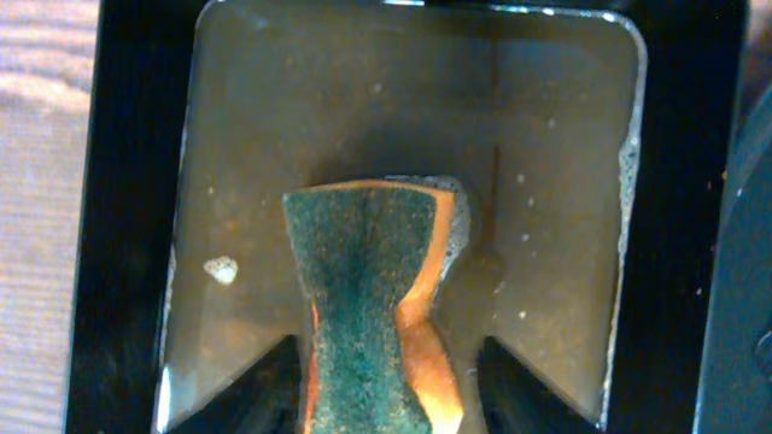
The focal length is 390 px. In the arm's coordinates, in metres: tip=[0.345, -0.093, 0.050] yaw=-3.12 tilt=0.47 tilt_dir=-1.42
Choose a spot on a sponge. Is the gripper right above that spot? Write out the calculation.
Sponge: at (361, 265)
Where the gripper would land: (387, 345)
Gap right in the image ≈ -0.008 m
Gap up in the image ≈ 0.020 m
Image right, in the arm's axes = (cos(yaw), sin(yaw)) = (cos(-3.12), sin(-3.12)) = (-1.000, -0.022)
Image up, in the arm's axes = (-sin(yaw), cos(yaw)) = (0.022, -1.000)
Move = gap right × image right + gap up × image up = -0.008 × (-1.000, -0.022) + 0.020 × (0.022, -1.000) = (0.008, -0.020) m
New position = tip + move = (0.345, -0.093) + (0.008, -0.020) = (0.353, -0.113) m
Length of the move = √(0.008² + (-0.020)²) = 0.022 m
Lined up (within 0.02 m)? 0.022 ≥ 0.02, so no
